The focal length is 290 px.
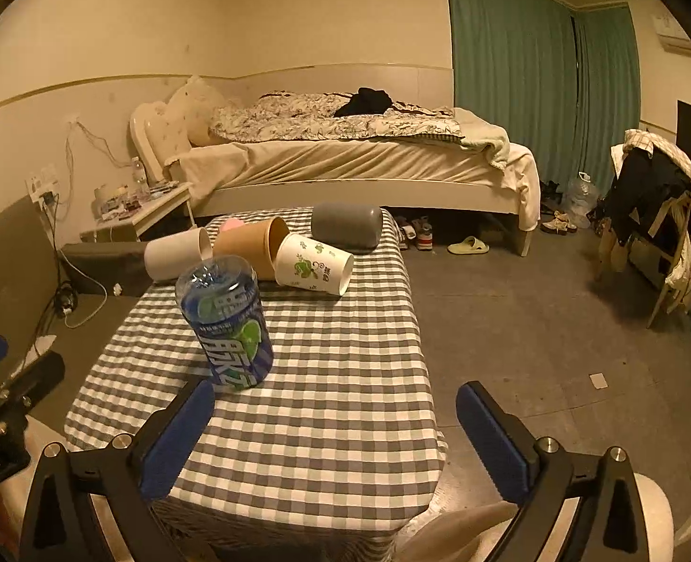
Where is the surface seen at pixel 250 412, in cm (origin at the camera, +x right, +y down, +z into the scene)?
(-8.3, 11.5, 22.8)

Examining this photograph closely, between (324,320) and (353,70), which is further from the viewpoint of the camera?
(353,70)

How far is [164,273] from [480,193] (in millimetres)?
1347

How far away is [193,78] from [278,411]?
229.8 centimetres

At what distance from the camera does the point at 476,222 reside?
65.98 inches

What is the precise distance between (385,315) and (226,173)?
130.1 cm

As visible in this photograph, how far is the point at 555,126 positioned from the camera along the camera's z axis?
2236 mm

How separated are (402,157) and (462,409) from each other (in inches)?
51.84

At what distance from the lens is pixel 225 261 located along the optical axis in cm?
23.0

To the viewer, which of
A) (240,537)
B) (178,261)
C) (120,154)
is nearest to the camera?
(240,537)

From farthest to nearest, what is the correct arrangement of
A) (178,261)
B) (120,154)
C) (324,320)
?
(120,154) → (178,261) → (324,320)

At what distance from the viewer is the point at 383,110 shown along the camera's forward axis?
1.680 meters

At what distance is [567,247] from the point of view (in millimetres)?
1578

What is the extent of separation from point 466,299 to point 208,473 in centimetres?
116.7

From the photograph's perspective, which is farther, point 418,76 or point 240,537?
point 418,76

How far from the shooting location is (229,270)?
0.726ft

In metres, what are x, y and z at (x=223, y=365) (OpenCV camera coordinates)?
(-0.105, 0.072, 0.229)

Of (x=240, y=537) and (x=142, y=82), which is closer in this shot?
(x=240, y=537)

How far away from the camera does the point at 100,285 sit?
0.739 m

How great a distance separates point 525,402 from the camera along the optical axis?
72.9 centimetres

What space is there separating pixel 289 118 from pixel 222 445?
1.805 meters

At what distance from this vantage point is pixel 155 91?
1225 mm

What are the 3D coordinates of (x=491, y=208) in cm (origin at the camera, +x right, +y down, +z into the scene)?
(72.9, -37.0, 130.3)
